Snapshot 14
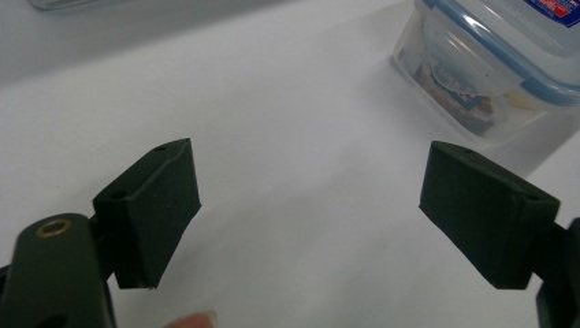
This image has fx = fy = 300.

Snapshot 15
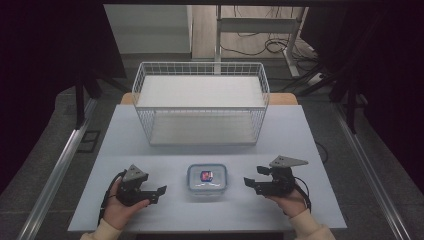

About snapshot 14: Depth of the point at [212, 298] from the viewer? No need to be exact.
11 cm.
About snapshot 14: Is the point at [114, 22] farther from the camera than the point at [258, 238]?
Yes.
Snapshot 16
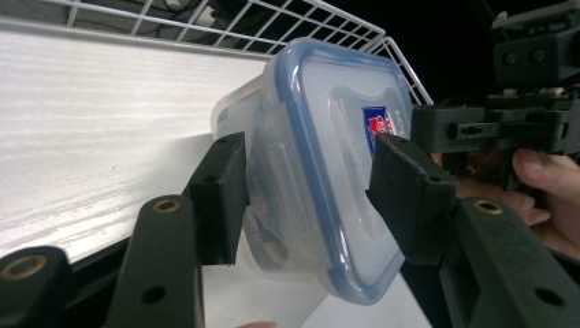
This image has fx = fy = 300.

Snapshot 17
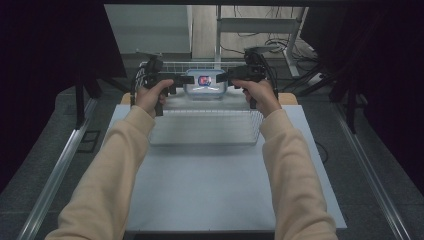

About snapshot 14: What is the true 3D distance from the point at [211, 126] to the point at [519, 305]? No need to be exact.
16 cm.
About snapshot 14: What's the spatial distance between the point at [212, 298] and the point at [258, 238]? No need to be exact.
3 cm.
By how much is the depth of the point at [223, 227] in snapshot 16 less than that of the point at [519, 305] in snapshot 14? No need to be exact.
5 cm.
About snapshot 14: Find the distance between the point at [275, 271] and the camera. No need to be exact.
12 cm.
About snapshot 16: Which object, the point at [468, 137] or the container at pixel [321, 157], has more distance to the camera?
The point at [468, 137].
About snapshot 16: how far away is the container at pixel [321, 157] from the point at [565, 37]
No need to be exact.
19 cm.
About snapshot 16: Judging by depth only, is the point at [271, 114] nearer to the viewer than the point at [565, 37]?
Yes.
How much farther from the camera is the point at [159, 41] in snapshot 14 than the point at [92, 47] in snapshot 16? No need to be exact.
3 cm.
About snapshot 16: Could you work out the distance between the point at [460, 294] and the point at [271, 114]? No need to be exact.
7 cm.
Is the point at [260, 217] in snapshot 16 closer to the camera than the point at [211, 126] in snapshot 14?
Yes.
